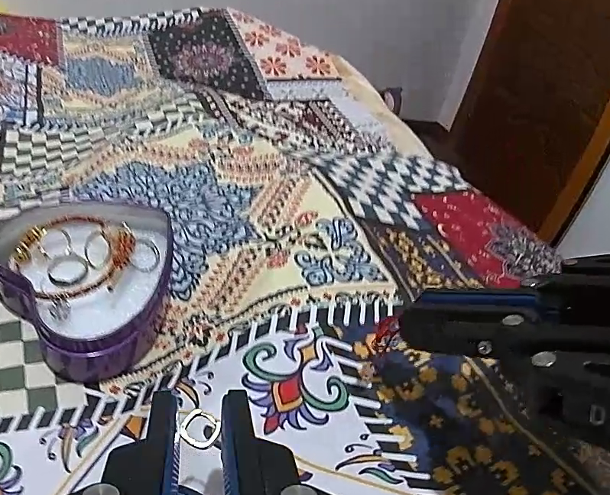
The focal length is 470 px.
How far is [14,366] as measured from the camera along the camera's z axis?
19.2 cm

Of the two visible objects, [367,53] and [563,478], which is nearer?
[563,478]

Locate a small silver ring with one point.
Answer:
(200, 428)

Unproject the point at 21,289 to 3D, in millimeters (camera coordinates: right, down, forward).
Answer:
(-138, 19, 201)

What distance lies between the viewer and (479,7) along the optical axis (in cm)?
191.6

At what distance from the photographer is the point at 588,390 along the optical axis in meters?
0.101

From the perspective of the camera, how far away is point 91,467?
0.164m

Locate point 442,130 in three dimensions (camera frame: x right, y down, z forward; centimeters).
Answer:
(72.5, -60.0, 230.4)

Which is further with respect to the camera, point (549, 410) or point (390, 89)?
point (390, 89)

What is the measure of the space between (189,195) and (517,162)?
1.878 metres

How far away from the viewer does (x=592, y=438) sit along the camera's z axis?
0.322ft

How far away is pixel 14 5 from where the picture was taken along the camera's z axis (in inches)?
39.82

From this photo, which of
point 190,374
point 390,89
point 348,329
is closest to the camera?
point 190,374

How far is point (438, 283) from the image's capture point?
29.0 cm

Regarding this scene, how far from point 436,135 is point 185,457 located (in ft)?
7.606

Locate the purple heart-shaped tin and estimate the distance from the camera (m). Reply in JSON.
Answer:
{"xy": [88, 293], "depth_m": 0.206}

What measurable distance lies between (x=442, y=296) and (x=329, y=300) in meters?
0.067

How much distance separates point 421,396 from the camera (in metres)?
0.199

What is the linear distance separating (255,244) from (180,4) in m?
1.323
